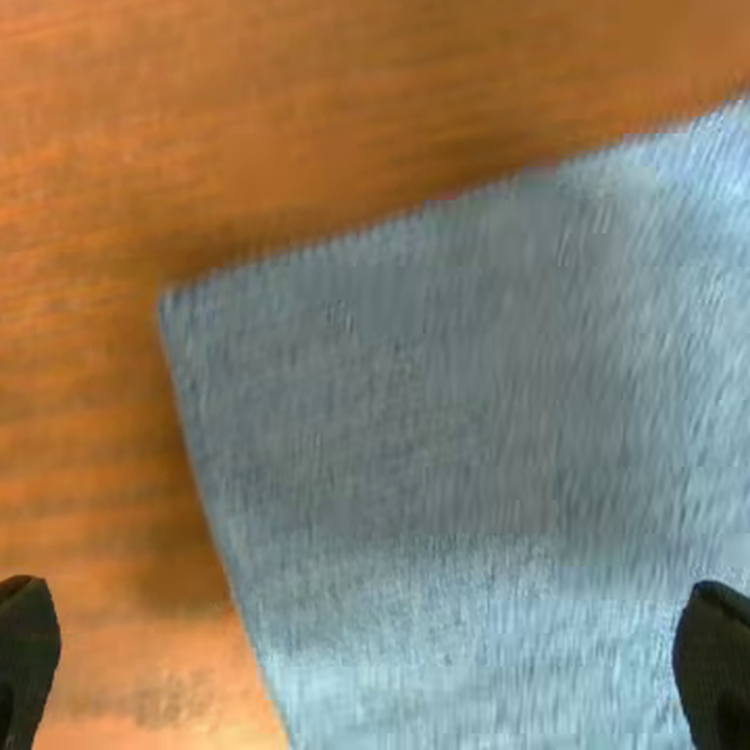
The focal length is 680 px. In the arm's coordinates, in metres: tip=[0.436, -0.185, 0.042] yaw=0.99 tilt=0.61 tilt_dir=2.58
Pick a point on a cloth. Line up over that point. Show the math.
Cloth: at (636, 378)
Spot straight below the gripper: (360, 569)
Gap right in the picture ≈ 0.061 m
Gap up in the picture ≈ 0.041 m
Picture right, in the arm's axes = (cos(yaw), sin(yaw)) = (cos(0.99), sin(0.99)) = (0.549, 0.836)
Picture up, in the arm's axes = (-sin(yaw), cos(yaw)) = (-0.836, 0.549)
Move = gap right · picture right + gap up · picture up = 0.061 · (0.549, 0.836) + 0.041 · (-0.836, 0.549) = (-0.001, 0.074) m
Goal = tip + move = (0.436, -0.185) + (-0.001, 0.074) = (0.435, -0.111) m
Distance to move = √((-0.001)² + 0.074²) = 0.074 m
Lined up to begin with (within 0.02 m)? 0.074 ≥ 0.02, so no
